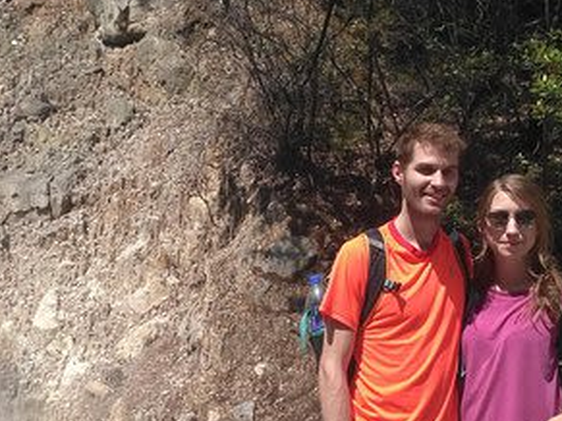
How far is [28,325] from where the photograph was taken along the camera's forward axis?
23.0 feet

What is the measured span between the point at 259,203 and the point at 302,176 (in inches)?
12.1

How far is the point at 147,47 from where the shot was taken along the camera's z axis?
836cm

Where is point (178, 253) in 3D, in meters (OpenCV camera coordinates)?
(-0.62, 0.26, 6.91)

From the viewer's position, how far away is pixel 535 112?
222 inches

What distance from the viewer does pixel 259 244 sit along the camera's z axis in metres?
6.64

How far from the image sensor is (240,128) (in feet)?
23.3

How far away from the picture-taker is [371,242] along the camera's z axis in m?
2.88

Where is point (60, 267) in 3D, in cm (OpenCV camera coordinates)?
(-140, 36, 727)

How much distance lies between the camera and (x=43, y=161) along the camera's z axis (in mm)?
7991

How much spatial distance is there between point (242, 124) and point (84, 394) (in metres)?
1.92

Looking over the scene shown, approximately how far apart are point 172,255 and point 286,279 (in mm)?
815

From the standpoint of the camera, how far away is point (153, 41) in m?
8.34

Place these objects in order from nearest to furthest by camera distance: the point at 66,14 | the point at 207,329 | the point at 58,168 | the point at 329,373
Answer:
1. the point at 329,373
2. the point at 207,329
3. the point at 58,168
4. the point at 66,14

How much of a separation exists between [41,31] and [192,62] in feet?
5.89

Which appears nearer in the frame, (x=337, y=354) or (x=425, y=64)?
(x=337, y=354)

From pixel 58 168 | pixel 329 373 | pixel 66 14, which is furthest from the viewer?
pixel 66 14

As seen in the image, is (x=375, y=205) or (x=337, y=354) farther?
(x=375, y=205)

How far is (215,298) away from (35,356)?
3.94 ft

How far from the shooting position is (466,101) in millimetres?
6176

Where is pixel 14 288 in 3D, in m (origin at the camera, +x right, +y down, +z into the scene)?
(-1.70, 0.50, 7.26)

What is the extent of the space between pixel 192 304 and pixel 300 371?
867 mm

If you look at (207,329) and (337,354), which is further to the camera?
(207,329)
